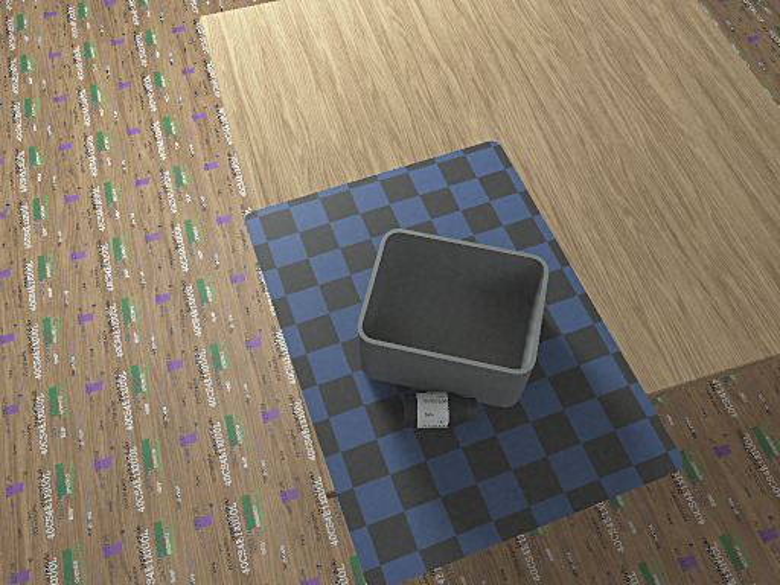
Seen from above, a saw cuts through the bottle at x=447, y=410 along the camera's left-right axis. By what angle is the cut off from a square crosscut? 89°
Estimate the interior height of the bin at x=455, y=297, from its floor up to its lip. 10.4 cm
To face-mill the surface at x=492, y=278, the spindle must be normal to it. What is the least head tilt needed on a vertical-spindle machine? 90°
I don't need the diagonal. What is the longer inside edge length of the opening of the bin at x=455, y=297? 20.3 cm
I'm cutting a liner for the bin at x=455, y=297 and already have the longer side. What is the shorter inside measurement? 15.5 cm
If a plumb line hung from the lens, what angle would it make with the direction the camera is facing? 29°
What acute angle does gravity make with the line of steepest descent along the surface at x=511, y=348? 90°
